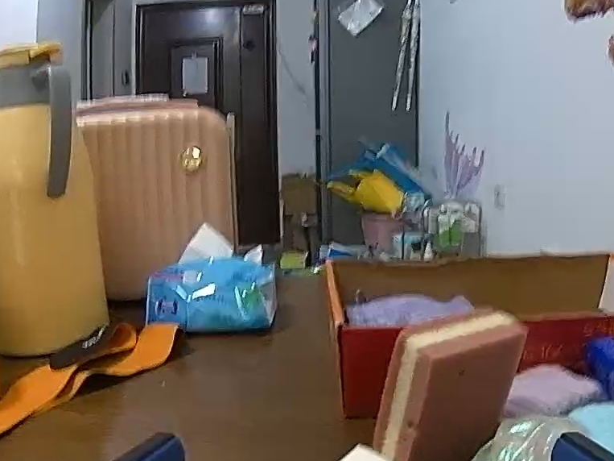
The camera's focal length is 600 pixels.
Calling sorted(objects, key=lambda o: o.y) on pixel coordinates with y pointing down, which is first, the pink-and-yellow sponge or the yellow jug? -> the yellow jug
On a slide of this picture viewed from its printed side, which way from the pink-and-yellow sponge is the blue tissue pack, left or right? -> left
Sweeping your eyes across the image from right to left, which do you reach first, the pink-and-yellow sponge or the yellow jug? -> the pink-and-yellow sponge
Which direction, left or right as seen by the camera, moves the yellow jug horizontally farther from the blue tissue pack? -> left
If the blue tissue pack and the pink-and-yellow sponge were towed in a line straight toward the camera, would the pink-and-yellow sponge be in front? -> yes
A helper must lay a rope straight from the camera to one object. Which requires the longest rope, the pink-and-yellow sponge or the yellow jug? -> the yellow jug
